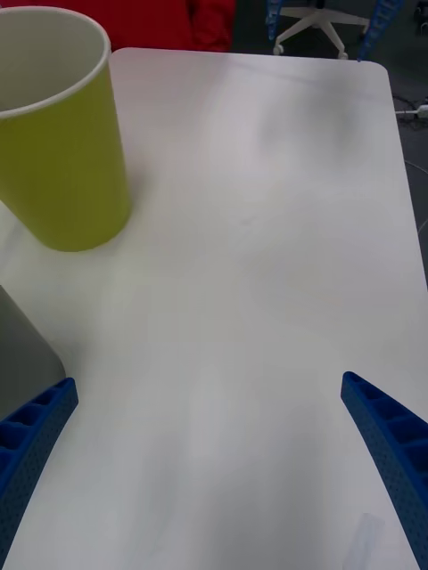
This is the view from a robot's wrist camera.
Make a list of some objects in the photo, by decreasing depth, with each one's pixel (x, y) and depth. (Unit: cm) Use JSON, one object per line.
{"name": "white office chair", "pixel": [317, 16], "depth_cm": 214.7}
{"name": "yellow-green paper cup", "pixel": [62, 174], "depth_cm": 37.6}
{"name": "gray object", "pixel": [28, 365], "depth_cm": 31.0}

